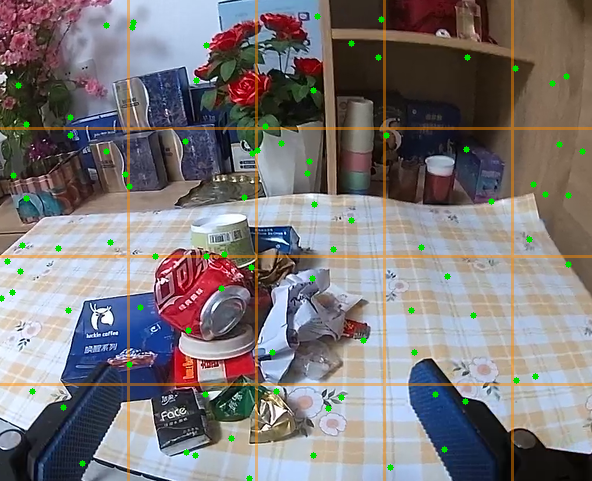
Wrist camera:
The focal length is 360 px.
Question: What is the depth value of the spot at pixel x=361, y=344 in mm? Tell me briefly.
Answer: The depth is 410 mm.

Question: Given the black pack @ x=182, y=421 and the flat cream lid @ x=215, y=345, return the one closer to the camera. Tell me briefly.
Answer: The black pack is closer.

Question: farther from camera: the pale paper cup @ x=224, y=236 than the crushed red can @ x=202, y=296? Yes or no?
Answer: yes

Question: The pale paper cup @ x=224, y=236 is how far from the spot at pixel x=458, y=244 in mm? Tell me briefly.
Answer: Approximately 415 mm.

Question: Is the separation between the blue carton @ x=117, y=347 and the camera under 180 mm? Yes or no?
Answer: no

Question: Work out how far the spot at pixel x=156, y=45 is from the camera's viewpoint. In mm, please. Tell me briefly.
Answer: Roughly 936 mm.

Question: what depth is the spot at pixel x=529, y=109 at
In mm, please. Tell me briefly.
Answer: It's 589 mm away.

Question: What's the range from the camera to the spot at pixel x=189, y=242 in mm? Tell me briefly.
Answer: Somewhere near 633 mm.

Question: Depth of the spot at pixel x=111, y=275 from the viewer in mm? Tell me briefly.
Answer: The spot at pixel x=111, y=275 sits about 552 mm away.

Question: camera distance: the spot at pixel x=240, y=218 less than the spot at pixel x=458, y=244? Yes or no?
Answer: yes

